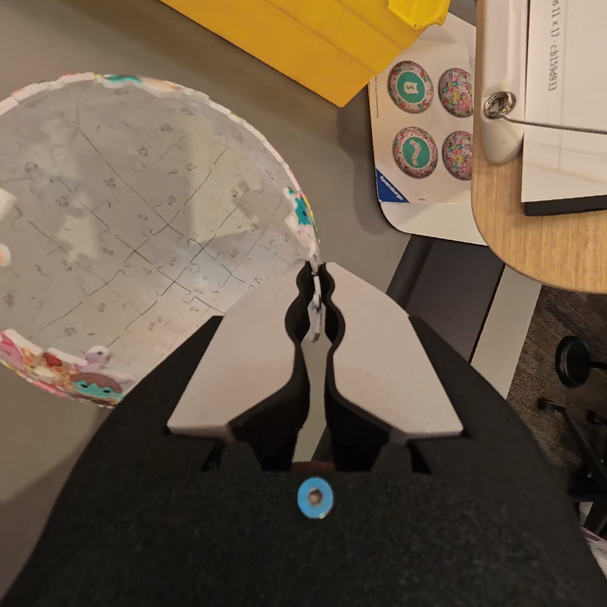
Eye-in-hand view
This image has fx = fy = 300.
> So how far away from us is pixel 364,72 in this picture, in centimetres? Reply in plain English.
The range from the camera to pixel 364,72 is 19.4 centimetres.
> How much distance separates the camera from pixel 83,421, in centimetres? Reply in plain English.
The estimated depth of pixel 83,421 from the camera is 18.4 centimetres.
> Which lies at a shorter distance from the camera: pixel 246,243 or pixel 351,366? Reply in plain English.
Looking at pixel 246,243 and pixel 351,366, the camera sits closer to pixel 351,366.
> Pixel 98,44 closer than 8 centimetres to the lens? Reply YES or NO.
NO.
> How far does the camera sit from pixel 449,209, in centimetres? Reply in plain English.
In camera coordinates, pixel 449,209 has a depth of 27.4 centimetres.
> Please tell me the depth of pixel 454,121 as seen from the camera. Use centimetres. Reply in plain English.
The distance from the camera to pixel 454,121 comes out to 26.3 centimetres.
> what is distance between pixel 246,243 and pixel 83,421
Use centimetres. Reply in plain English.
Measured point to point, pixel 246,243 and pixel 83,421 are 13.9 centimetres apart.
